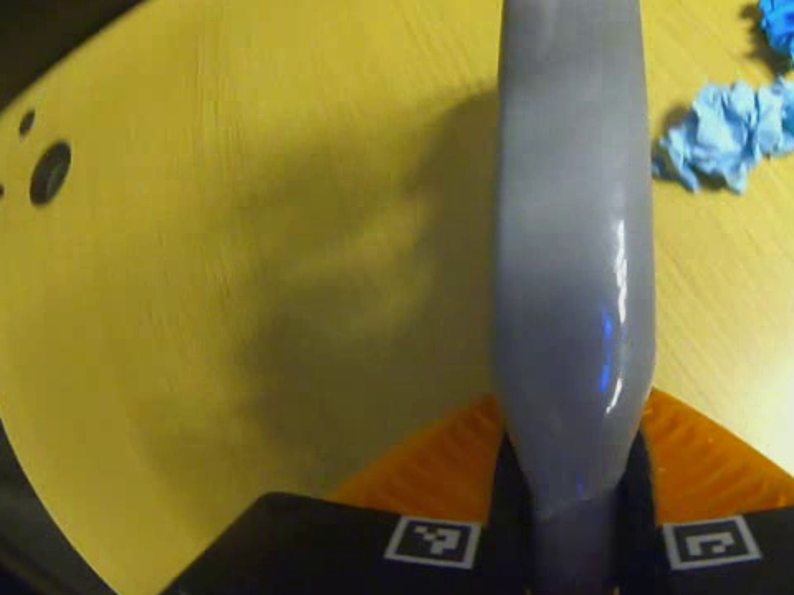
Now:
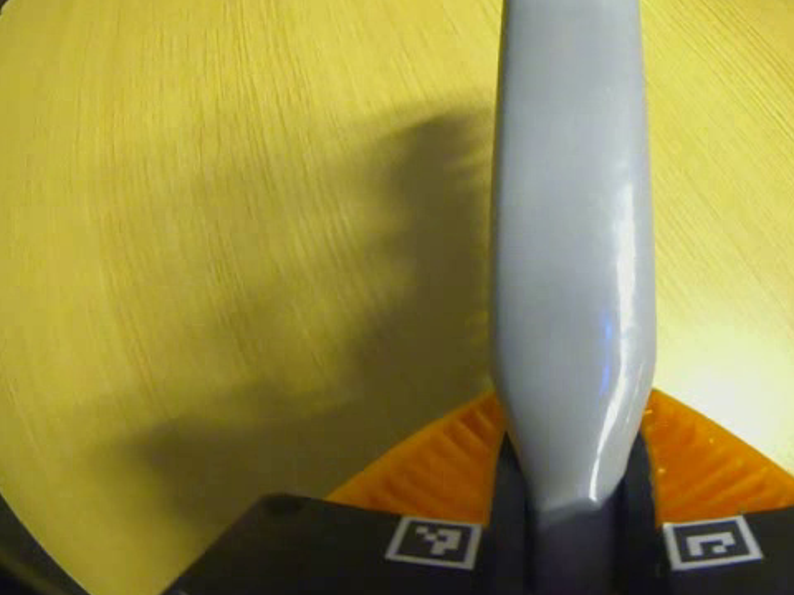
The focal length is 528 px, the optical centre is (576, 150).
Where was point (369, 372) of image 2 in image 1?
hidden
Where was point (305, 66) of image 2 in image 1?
hidden
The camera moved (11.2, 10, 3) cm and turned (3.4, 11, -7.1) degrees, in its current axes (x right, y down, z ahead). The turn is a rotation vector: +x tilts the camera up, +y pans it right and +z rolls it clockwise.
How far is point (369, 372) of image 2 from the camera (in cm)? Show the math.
Same point in image 1: hidden, so can't triangulate
Depth: about 17.9 cm
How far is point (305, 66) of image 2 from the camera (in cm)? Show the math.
Same point in image 1: hidden, so can't triangulate
Depth: about 24.8 cm
